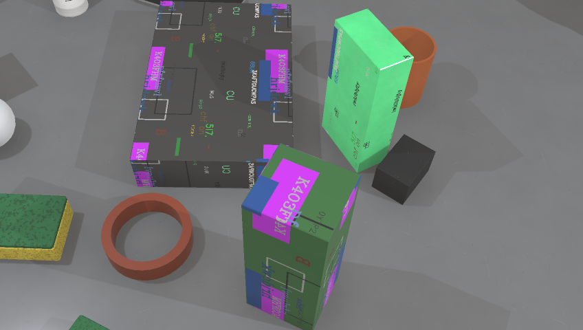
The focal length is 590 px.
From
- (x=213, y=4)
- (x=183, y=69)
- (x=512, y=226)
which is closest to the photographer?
(x=512, y=226)

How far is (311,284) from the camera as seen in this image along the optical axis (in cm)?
51.4

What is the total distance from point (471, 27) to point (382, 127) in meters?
0.326

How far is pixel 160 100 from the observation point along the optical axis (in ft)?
2.320

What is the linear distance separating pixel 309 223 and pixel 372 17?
0.276 meters

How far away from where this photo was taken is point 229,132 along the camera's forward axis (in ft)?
2.239

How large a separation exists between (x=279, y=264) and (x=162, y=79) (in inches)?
12.83

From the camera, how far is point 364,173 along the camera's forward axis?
28.44 inches

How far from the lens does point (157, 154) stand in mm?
659

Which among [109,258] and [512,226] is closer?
[109,258]

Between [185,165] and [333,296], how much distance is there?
219 mm

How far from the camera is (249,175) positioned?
0.681m

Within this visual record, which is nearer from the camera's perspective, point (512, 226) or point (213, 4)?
point (512, 226)

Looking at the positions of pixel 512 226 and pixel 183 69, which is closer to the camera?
pixel 512 226

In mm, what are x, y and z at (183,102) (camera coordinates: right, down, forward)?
(-130, -75, 707)

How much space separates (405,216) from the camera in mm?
688

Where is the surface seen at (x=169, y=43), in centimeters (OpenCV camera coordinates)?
(-15.9, -15.8, 76.7)

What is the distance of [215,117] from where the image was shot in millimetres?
695

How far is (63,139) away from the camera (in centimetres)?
73.5

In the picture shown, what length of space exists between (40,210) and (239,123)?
23.8 centimetres

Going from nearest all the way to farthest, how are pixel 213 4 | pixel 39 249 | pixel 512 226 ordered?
1. pixel 39 249
2. pixel 512 226
3. pixel 213 4

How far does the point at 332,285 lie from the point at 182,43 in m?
0.372

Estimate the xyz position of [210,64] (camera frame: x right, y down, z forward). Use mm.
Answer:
(-102, -127, 746)
